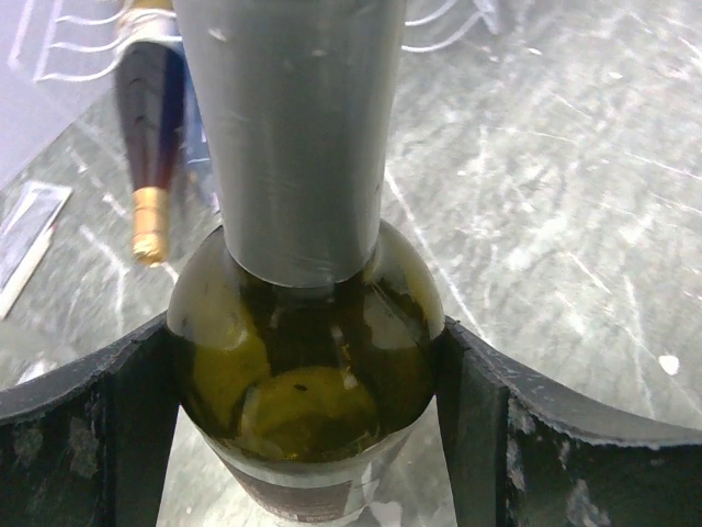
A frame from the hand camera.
Along the viewing direction, how far away is the green wine bottle at pixel x=297, y=275? Tell me briefly.
That's 9.7 cm.
What's the distance from my viewpoint to point x=115, y=315? Tell me briefly.
Roughly 40.5 cm.
Looking from the camera, how much further away is point x=604, y=26 than point x=598, y=296? Tell me briefly.
by 9.2 cm
Can you see whether point x=242, y=445 or point x=690, y=397 is farther from the camera? Tell me briefly.
Point x=690, y=397, by depth.
how far away is point x=42, y=23 from the camera in this shot
Tell me briefly.
That's 50.4 cm.
